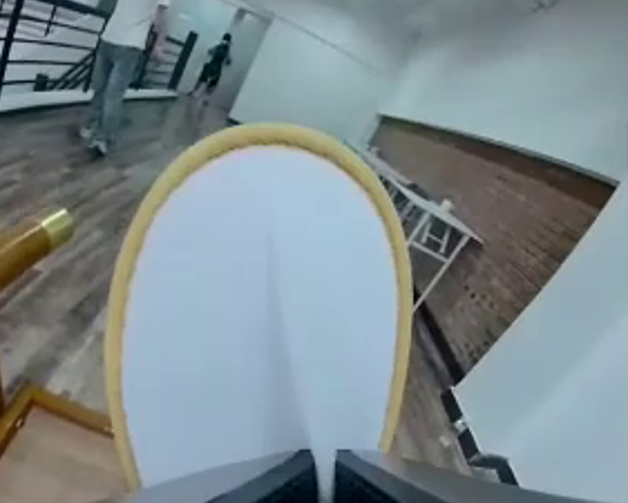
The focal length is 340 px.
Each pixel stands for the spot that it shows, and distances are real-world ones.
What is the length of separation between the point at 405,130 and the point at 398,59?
169.5cm

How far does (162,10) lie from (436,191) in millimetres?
2785

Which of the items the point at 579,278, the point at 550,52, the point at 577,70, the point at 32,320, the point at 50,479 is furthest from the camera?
the point at 550,52

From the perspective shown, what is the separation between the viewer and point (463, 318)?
2083 mm

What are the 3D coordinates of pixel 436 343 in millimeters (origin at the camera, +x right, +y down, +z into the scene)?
(852, 625, 2208)

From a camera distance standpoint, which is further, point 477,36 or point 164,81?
point 164,81

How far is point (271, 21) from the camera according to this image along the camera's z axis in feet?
16.32

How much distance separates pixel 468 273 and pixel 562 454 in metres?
1.35

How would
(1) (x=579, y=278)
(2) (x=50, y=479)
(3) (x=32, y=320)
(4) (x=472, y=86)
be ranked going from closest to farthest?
(2) (x=50, y=479) < (3) (x=32, y=320) < (1) (x=579, y=278) < (4) (x=472, y=86)

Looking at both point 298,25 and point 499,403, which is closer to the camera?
point 499,403

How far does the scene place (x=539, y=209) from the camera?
186.8 cm

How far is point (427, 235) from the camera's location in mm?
2308

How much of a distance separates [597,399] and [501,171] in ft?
5.87

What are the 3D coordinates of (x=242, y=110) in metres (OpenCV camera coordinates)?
(-1.188, -2.374, 5.487)

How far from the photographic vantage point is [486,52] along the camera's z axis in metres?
3.02

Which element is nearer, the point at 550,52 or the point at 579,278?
the point at 579,278

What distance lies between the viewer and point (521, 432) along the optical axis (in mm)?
1216

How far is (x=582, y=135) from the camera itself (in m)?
1.59

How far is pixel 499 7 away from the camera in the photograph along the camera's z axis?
10.199 ft

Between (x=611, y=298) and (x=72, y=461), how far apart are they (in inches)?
62.70

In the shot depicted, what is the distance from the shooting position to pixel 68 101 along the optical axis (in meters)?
2.96

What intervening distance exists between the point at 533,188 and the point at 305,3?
4816mm

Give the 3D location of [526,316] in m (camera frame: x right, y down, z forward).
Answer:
(0.999, 0.289, 1.421)
